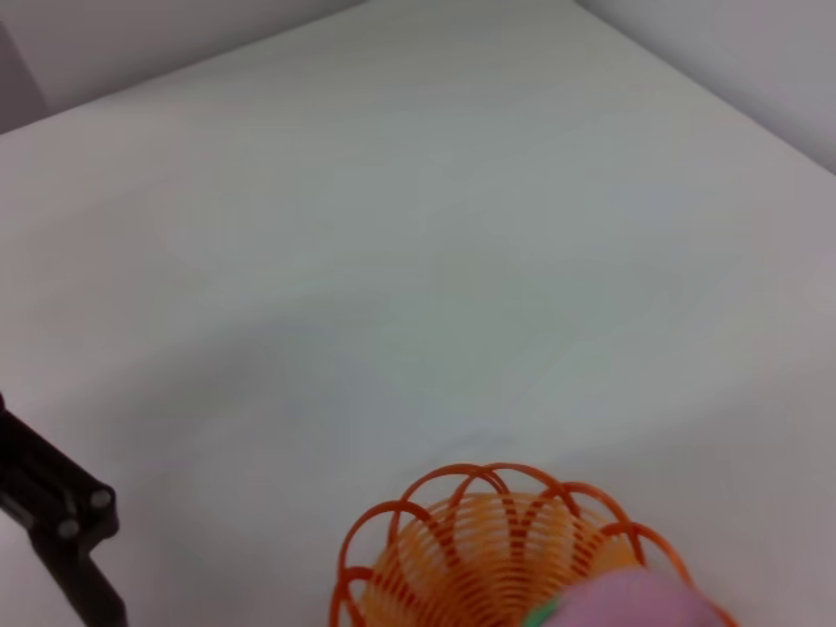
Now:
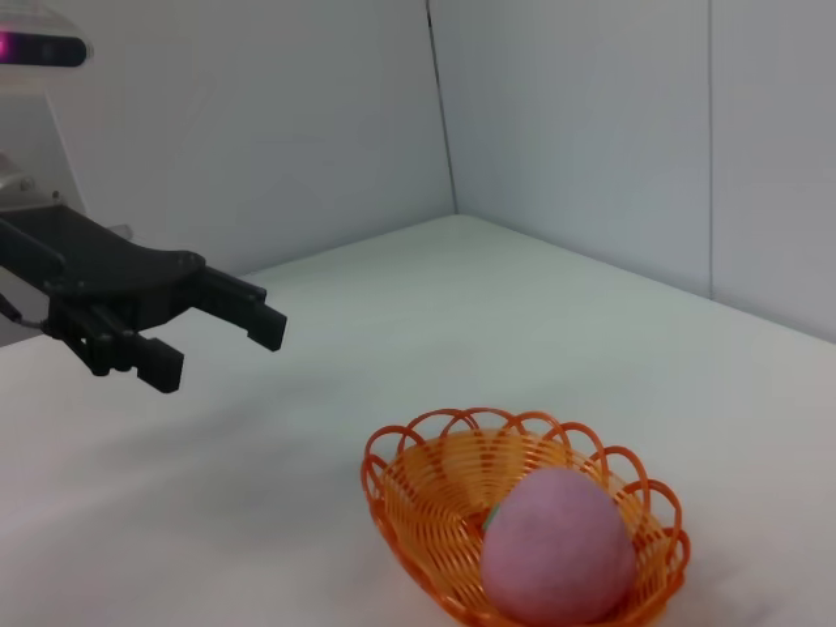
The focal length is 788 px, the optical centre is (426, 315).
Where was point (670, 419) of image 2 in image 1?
[784, 446]
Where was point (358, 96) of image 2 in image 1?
out of view
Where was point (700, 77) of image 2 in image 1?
out of view
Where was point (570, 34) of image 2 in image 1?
out of view
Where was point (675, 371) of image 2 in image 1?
[794, 340]
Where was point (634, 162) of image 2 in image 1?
out of view
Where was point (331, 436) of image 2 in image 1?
[308, 411]
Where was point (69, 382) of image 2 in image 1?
out of view
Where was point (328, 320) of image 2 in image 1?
[311, 169]
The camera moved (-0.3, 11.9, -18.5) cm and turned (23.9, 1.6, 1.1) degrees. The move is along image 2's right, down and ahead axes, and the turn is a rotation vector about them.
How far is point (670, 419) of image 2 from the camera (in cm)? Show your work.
Match in image 1: (784, 446)
Lens distortion: small
Without the rotation = (784, 446) rotated by (-23.9, -1.6, -1.1) degrees = (824, 820)
Disparity in y = 820 - 419 = 401 px
Pixels from centre = 820 - 315 = 505 px
Depth = (focal length * move down - pixels from centre * move ahead) / disparity = (788 * 11.9 - 505 * (-18.5)) / 401 = (9377.2 - (-9342.5)) / 401 = 18719.7 / 401 = 46.7 cm
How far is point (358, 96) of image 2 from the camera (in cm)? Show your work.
Match in image 1: out of view, so can't triangulate
Estimated depth: about 85.8 cm
